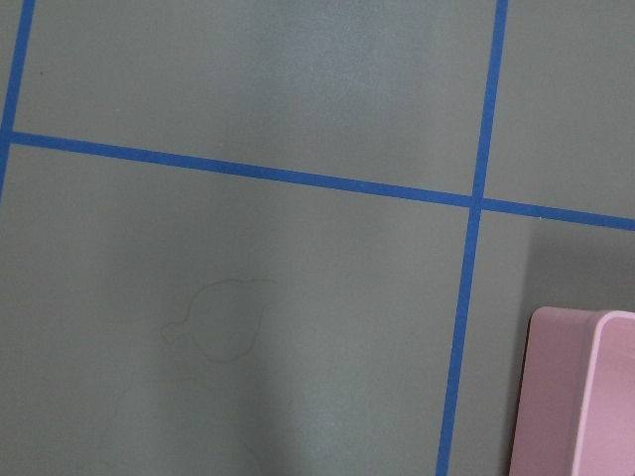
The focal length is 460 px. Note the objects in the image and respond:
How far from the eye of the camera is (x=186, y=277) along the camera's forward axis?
38.3 cm

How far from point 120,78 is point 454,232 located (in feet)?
1.021

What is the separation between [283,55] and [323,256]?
6.89 inches

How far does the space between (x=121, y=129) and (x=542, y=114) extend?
35.9 cm

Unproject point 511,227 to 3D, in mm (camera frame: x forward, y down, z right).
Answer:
(393, -8, 165)

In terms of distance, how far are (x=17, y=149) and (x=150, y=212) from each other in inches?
4.83

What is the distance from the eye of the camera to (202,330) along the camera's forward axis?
0.382 meters

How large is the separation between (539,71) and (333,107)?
0.595 feet

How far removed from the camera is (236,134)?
0.388 metres

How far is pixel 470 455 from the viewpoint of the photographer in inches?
15.24

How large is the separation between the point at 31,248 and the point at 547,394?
1.390 feet

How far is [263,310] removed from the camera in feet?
1.261

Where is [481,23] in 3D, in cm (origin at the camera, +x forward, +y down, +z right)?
(39.7, -18.5, 14.1)

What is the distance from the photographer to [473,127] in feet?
1.293

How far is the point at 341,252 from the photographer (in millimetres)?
388

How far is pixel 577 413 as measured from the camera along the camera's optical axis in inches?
11.61

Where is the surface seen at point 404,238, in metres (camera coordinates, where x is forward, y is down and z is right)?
(0.390, 0.002, 0.073)

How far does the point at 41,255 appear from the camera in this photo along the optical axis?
0.380 m
